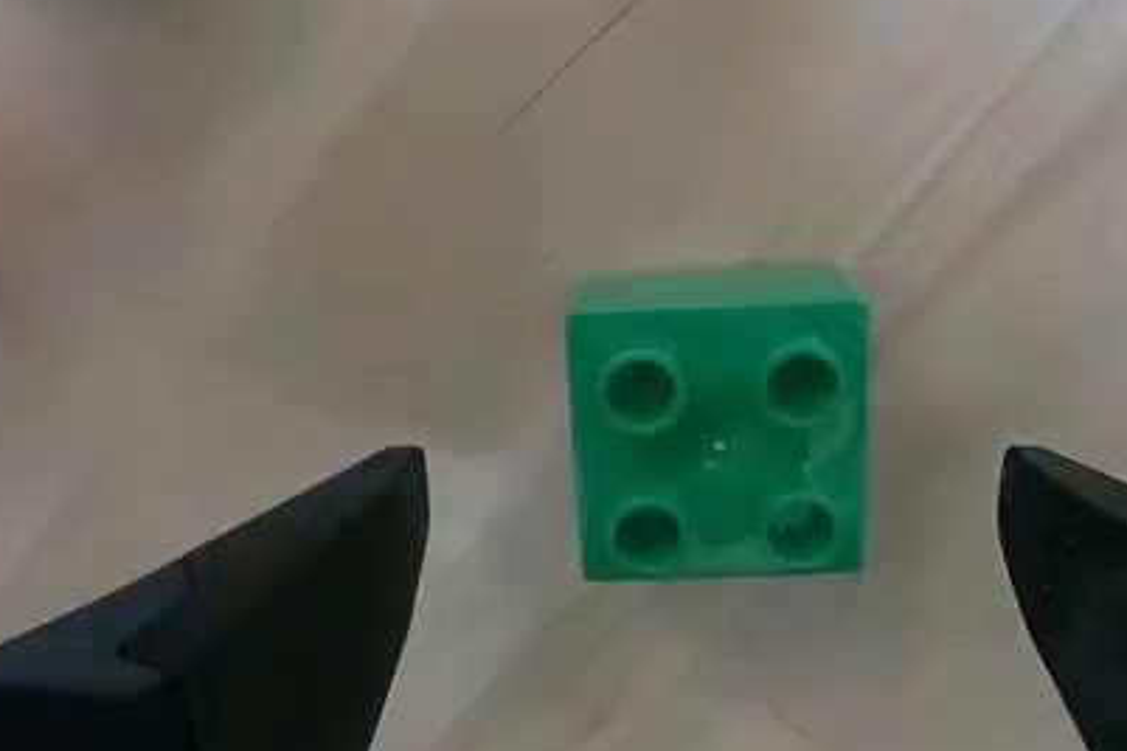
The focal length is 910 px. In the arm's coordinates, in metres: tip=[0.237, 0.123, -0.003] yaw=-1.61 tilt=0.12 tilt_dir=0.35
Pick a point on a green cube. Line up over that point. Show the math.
Green cube: pixel (718, 352)
Spot straight below the gripper: (722, 493)
Offset right in the image ≈ -0.001 m
Offset up in the image ≈ 0.020 m
Image right, in the arm's axes = (cos(yaw), sin(yaw)) = (cos(-1.61), sin(-1.61)) = (-0.039, -0.999)
Image up, in the arm's axes = (-sin(yaw), cos(yaw)) = (0.999, -0.039)
Move = offset right × image right + offset up × image up = -0.001 × (-0.039, -0.999) + 0.020 × (0.999, -0.039) = (0.020, 0.000) m
Target = tip + move = (0.237, 0.123) + (0.020, 0.000) = (0.257, 0.123) m
Distance to move = √(0.020² + 0.000²) = 0.02000 m
Lined up already (within 0.02 m)? 0.02000 ≥ 0.02, so no
